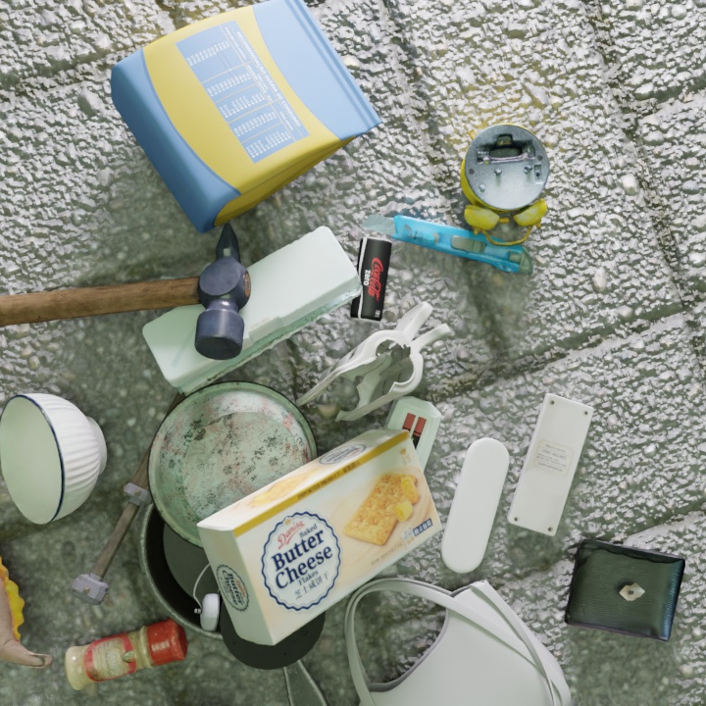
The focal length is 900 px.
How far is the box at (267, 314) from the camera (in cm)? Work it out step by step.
Edges: (158, 364), (349, 256)
Actual size ~ 20.1 cm
Apparent size = sqrt((349 - 158)**2 + (364 - 256)**2) = 219 px
Distance from the camera = focal length * actual size / apparent size = 900 * 20.1 / 219 = 82.6 cm
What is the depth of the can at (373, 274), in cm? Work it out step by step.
Edges: (377, 238), (365, 319)
Actual size ~ 7.9 cm
Apparent size = sqrt((377 - 365)**2 + (319 - 238)**2) = 82 px
Distance from the camera = focal length * actual size / apparent size = 900 * 7.9 / 82 = 86.7 cm
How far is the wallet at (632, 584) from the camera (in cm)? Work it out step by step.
Edges: (571, 580), (677, 599)
Actual size ~ 10.8 cm
Apparent size = sqrt((677 - 571)**2 + (599 - 580)**2) = 108 px
Distance from the camera = focal length * actual size / apparent size = 900 * 10.8 / 108 = 90.0 cm
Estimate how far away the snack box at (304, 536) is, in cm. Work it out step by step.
Edges: (218, 592), (426, 479)
Actual size ~ 20.5 cm
Apparent size = sqrt((426 - 218)**2 + (592 - 479)**2) = 237 px
Distance from the camera = focal length * actual size / apparent size = 900 * 20.5 / 237 = 77.8 cm
